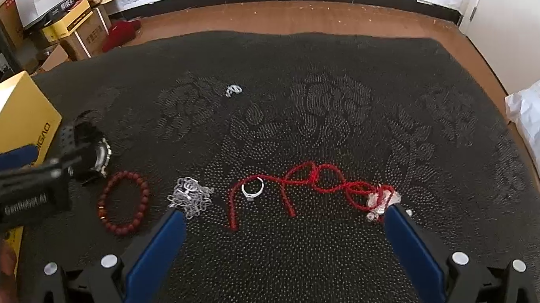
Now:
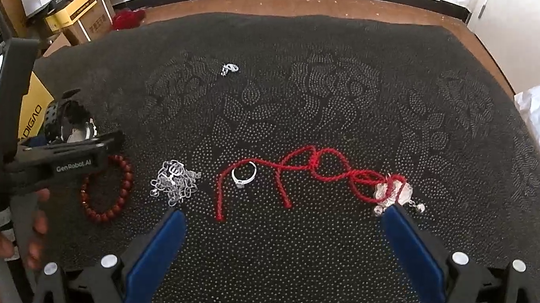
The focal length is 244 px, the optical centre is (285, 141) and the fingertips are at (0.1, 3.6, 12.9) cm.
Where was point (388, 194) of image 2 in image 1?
[379, 202]
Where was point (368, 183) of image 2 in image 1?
[361, 193]
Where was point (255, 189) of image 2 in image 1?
[263, 201]
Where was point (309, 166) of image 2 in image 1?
[309, 180]
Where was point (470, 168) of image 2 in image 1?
[454, 176]
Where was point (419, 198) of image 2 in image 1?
[407, 204]
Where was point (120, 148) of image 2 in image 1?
[135, 166]
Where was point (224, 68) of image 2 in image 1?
[228, 90]
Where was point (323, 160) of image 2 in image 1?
[322, 173]
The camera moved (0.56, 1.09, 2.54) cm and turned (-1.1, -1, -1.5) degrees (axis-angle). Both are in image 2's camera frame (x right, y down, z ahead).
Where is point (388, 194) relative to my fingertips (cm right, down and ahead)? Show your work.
Same point in image 1: (379, 202)
Lens distortion: small
With the camera's turn undone = (379, 202) rotated by (1.1, 1, 1.5) degrees = (382, 200)
Shift in x = 382 - 388 = -6 px, too small to triangulate
Depth by eye ≈ 15.9 cm
Right of the camera ≈ 7.3 cm
Down from the camera ≈ 3.8 cm
From the fingertips = (right, down, depth) - fingertips = (7.3, 3.8, 15.9) - (0.1, 3.6, 12.9) = (7.2, 0.2, 3.0) cm
Between the fingers? no
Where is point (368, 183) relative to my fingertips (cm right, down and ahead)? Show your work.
Same point in image 1: (361, 193)
Lens distortion: small
With the camera's turn undone = (361, 193) rotated by (1.1, 1, 1.5) degrees = (364, 190)
Shift in y = 190 - 183 = 7 px, too small to triangulate
Depth by eye ≈ 16.6 cm
Right of the camera ≈ 6.0 cm
Down from the camera ≈ 3.0 cm
From the fingertips = (right, down, depth) - fingertips = (6.0, 3.0, 16.6) - (0.1, 3.6, 12.9) = (5.9, -0.6, 3.7) cm
Between the fingers? no
